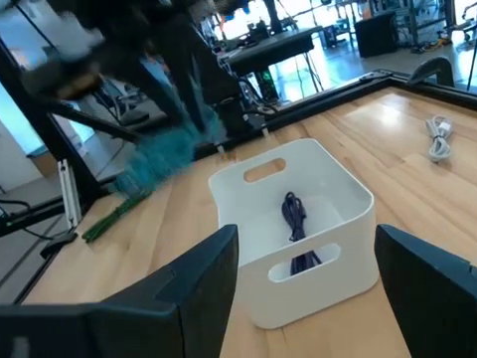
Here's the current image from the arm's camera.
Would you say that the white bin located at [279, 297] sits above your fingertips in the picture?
no
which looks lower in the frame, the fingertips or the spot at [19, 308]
the spot at [19, 308]
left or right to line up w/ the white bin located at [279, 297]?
left
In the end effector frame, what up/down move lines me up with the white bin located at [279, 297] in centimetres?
12.7 down
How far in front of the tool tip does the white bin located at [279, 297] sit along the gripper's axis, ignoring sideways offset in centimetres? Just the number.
11.8
